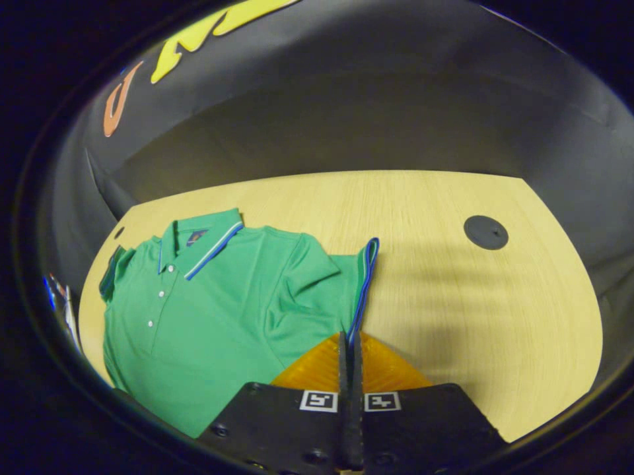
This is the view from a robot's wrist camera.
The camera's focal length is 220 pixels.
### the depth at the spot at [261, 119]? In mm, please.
249

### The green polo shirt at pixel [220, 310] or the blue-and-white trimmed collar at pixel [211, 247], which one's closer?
green polo shirt

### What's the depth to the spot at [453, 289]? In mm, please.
139

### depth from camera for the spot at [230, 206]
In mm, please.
331

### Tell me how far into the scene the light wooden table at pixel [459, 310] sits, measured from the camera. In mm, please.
125

